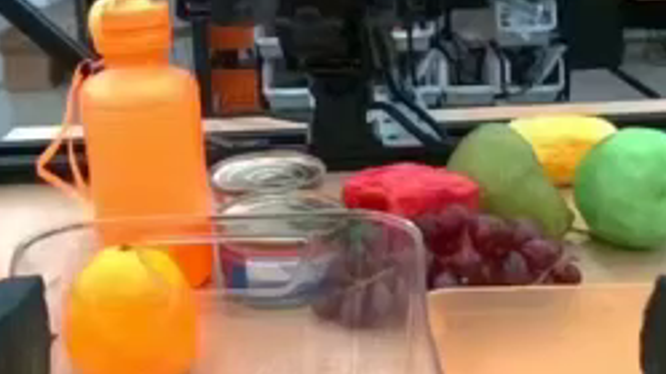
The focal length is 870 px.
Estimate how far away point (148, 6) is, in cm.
51.2
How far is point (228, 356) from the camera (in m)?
0.466
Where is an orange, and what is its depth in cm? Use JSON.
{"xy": [132, 311], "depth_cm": 42.4}
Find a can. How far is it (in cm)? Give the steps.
Pixel: (274, 249)
Opposite edges: (220, 249), (338, 249)
Span in pixels = 338 - 220 = 118 px
Actual span ~ 7.1 cm
Depth = focal length * actual span / span in pixels = 870 * 7.1 / 118 = 52.3 cm
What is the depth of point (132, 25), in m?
0.505
